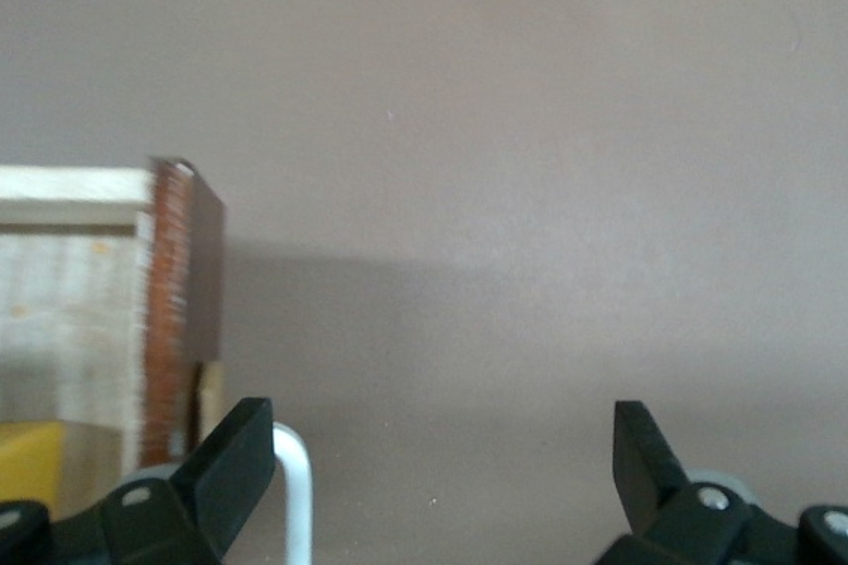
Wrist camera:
left or right from the fingertips to the white rounded bar handle @ column 298, row 492 ... left
up-down alignment to the white rounded bar handle @ column 298, row 492, tool frame ... 10.8 centimetres down
forward reach from the gripper tips to the white rounded bar handle @ column 298, row 492 ... 14.9 centimetres
